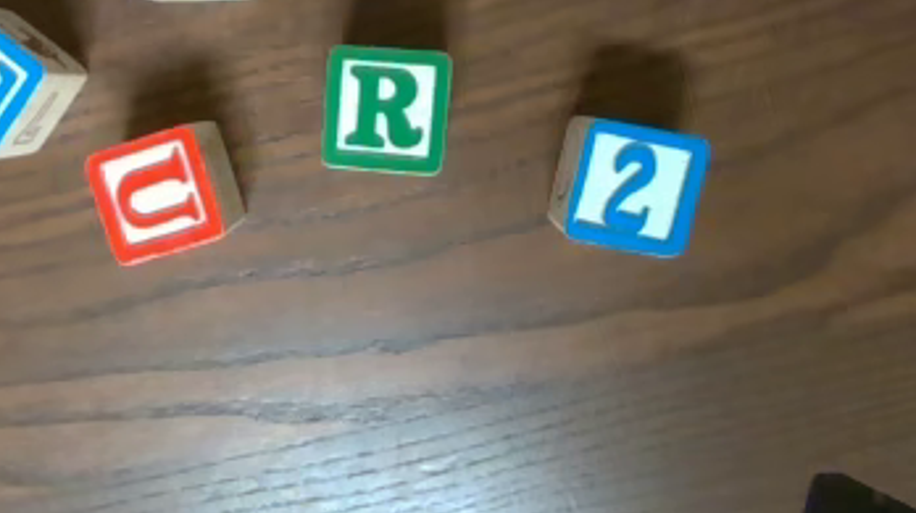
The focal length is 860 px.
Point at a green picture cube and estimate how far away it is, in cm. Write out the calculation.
Position in the image: (390, 82)
Edges: (382, 173), (391, 52)
Apparent size = sqrt((391 - 382)^2 + (173 - 52)^2) = 121 px
Physical size ≈ 2.9 cm
Distance = focal length * physical size / apparent size = 860 * 2.9 / 121 = 20.6 cm
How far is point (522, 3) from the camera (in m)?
0.231
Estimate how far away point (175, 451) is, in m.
0.266
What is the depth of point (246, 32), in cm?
23.9
